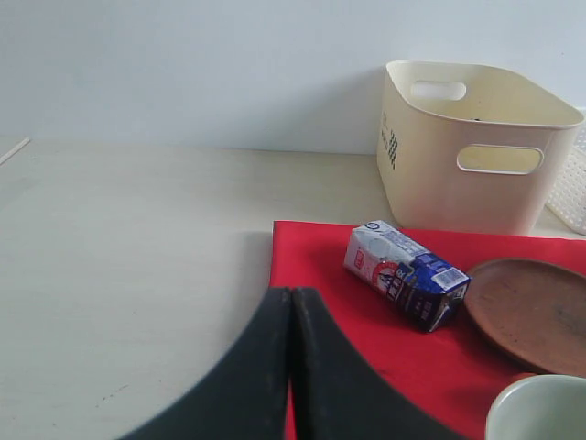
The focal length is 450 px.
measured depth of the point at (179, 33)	61 cm
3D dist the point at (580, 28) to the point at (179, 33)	54 cm
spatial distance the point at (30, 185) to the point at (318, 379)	60 cm
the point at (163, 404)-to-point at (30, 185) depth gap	25 cm
